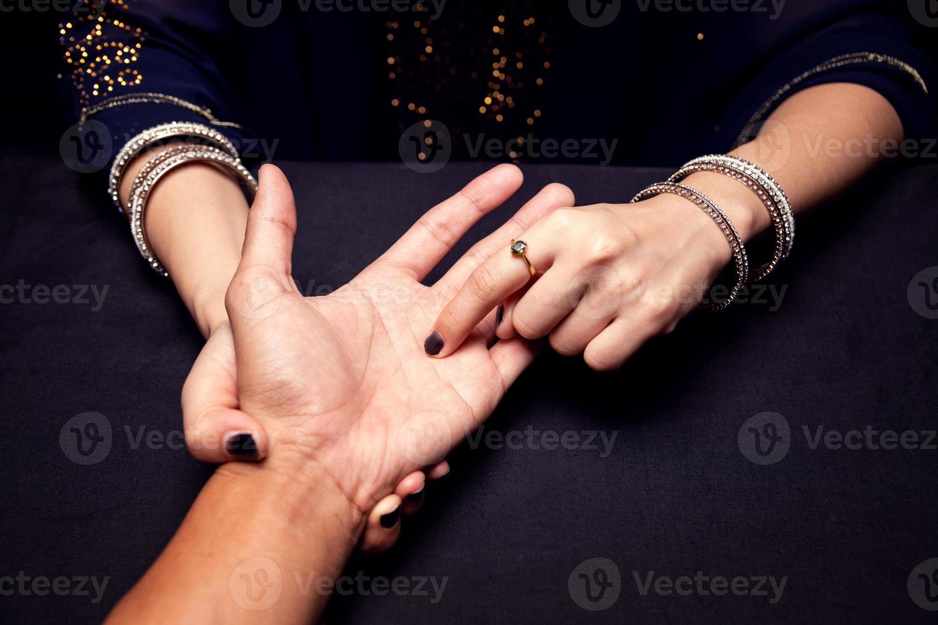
If you stretched a string from the stack of bangles seen at column 723, row 222 straight to the silver rhinestone bangle seen at column 159, row 138, how long would it be?
~28.9 centimeters
Which is the closer of the two, the silver rhinestone bangle seen at column 159, row 138 or the spot at column 849, row 484?
the spot at column 849, row 484
Length of the straight line joining the spot at column 872, row 275 and the spot at column 396, row 471?
~27.0 centimeters
I'd like the distance from the camera to the spot at column 396, row 471.
~28.5 centimeters
